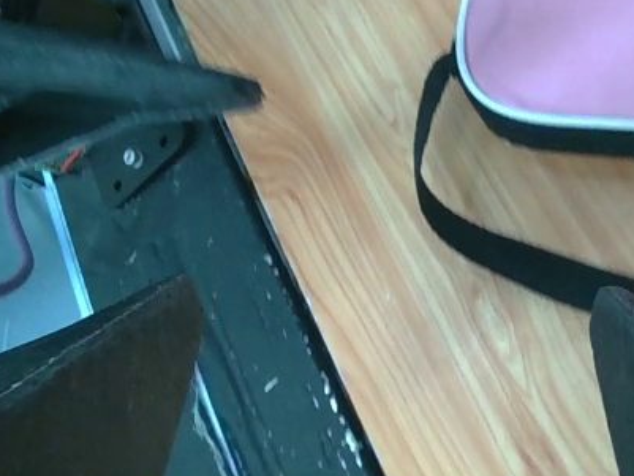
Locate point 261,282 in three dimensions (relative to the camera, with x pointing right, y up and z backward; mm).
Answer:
(-25, -21, -339)

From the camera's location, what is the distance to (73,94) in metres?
0.125

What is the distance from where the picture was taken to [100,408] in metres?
0.111

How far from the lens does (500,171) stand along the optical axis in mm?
272

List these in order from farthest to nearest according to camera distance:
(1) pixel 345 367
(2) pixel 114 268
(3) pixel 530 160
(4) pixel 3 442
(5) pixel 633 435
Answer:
(2) pixel 114 268 > (1) pixel 345 367 > (3) pixel 530 160 > (5) pixel 633 435 > (4) pixel 3 442

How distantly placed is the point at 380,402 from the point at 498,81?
0.466 feet

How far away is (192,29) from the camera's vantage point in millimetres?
400

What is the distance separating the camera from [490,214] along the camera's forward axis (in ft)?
0.892

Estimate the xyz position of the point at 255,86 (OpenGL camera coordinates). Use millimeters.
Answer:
(-11, 28, -128)

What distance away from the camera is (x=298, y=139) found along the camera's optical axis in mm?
340

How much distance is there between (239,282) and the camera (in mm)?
347

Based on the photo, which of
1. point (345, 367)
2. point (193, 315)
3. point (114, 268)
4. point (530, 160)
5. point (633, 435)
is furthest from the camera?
point (114, 268)

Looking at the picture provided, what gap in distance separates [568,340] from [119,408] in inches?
7.09

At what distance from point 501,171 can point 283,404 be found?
14.5cm

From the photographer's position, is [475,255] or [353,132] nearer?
[475,255]

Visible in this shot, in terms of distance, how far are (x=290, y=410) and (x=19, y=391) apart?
0.771 ft

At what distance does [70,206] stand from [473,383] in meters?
0.280

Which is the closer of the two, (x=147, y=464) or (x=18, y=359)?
(x=18, y=359)

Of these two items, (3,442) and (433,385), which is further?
(433,385)

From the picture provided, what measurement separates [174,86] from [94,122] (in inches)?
1.29

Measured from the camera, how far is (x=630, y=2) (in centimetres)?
21.6

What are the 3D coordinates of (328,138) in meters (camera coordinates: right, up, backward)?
(0.007, 0.048, -0.329)

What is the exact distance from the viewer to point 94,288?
40.9 centimetres
